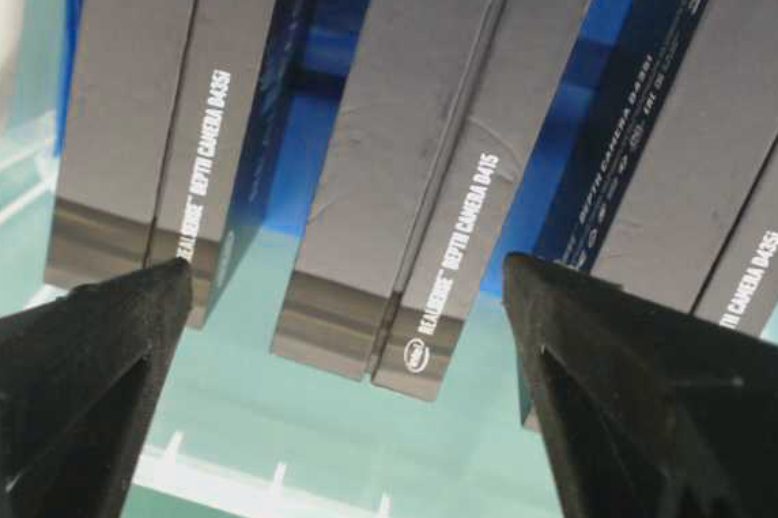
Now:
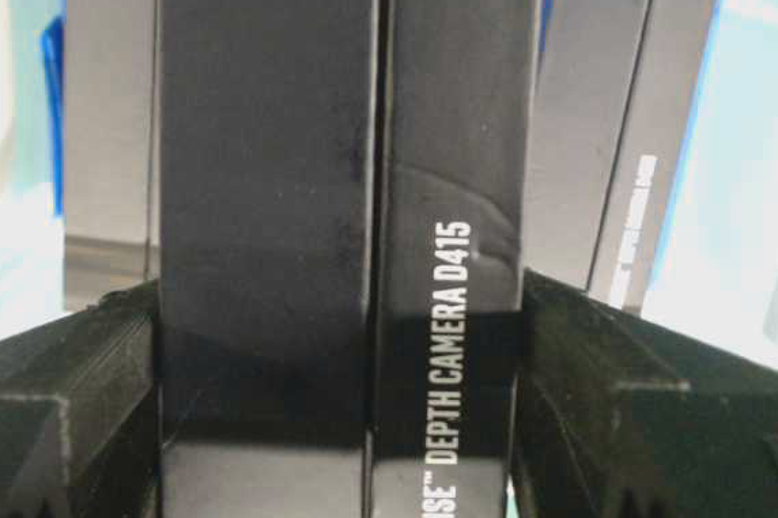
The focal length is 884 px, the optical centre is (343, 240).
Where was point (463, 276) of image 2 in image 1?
moved
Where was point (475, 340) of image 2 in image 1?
moved
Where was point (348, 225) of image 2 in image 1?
moved
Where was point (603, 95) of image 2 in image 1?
[735, 149]
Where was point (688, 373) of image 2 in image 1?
on the gripper
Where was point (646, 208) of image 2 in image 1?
[756, 293]
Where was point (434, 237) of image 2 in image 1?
moved
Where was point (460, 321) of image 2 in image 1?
moved
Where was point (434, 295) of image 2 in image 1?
moved
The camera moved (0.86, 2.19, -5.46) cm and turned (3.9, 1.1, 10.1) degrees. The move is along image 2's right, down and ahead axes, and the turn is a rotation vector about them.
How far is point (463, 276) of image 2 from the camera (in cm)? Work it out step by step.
Match in image 1: it moved, so can't triangulate
Depth ≈ 11.9 cm
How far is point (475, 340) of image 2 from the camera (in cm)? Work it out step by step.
Match in image 1: it moved, so can't triangulate
Depth ≈ 12.1 cm
